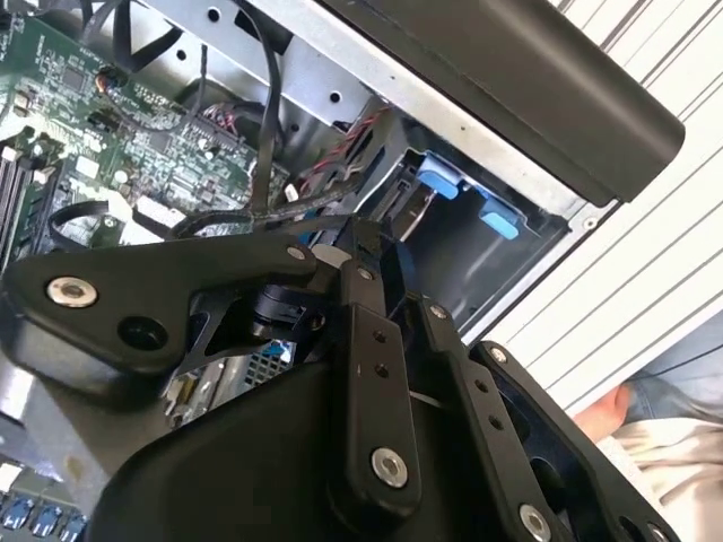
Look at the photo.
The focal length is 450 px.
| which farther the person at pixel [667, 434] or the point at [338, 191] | the person at pixel [667, 434] |
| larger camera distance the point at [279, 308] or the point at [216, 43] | the point at [216, 43] |
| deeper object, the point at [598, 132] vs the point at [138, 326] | the point at [598, 132] |
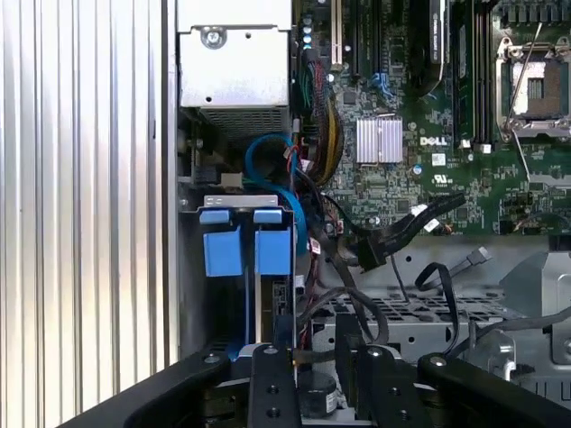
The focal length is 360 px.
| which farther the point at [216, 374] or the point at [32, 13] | the point at [32, 13] |
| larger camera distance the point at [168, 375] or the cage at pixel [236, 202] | the cage at pixel [236, 202] |
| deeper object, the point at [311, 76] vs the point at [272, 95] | the point at [311, 76] |
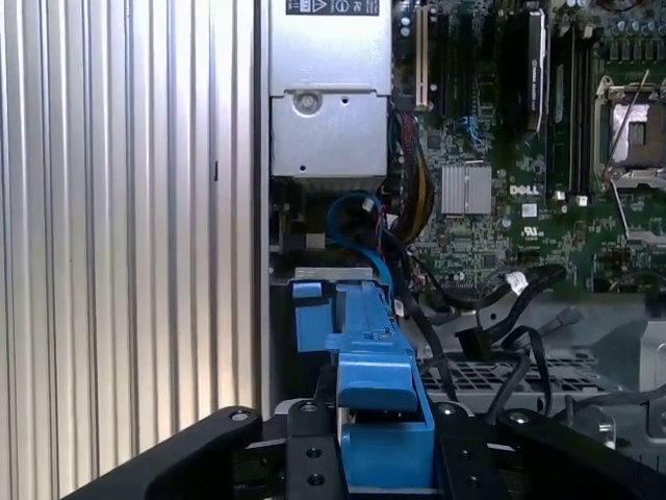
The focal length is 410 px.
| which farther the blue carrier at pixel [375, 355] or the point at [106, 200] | the point at [106, 200] |
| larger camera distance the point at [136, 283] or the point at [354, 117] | the point at [136, 283] |
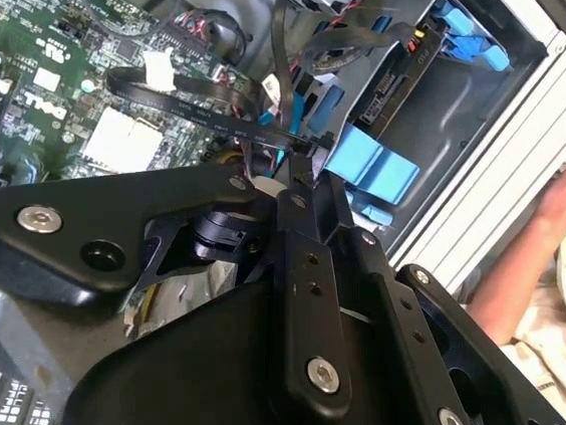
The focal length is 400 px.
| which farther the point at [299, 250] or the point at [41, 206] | the point at [299, 250] |
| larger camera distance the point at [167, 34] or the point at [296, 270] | the point at [167, 34] |
